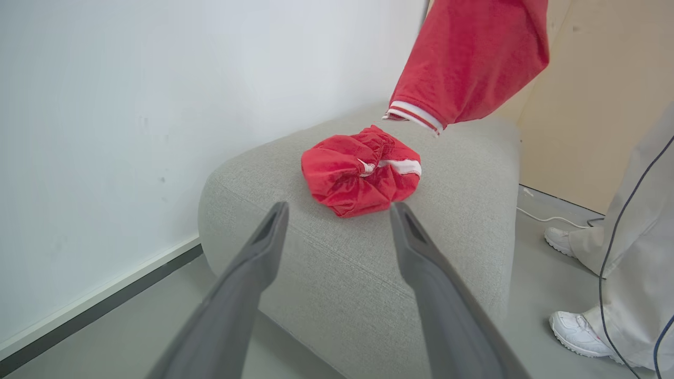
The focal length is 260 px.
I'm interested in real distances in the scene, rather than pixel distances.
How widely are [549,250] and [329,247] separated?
1.004 m

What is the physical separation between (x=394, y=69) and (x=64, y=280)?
54.08 inches

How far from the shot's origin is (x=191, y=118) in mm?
519

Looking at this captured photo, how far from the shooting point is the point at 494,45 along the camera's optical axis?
0.778 ft

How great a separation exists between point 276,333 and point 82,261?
40.2 centimetres

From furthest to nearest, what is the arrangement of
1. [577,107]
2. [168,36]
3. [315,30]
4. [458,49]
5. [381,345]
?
[577,107] > [315,30] > [168,36] > [381,345] > [458,49]

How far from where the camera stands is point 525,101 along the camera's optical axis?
1.216 meters

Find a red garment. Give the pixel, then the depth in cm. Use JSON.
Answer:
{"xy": [473, 52], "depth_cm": 24.8}

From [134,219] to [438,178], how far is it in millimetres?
622

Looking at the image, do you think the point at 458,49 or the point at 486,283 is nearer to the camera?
the point at 458,49

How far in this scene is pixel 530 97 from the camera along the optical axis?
3.924ft

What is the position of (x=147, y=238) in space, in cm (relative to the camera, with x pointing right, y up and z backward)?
(-42.5, -8.4, -53.8)

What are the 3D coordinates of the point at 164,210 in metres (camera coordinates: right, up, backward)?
(-0.392, -0.023, -0.546)

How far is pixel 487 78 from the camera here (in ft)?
0.858

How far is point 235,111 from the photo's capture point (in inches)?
23.74

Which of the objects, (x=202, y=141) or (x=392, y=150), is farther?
(x=202, y=141)

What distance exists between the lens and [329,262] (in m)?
0.357

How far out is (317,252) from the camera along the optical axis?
1.197 feet
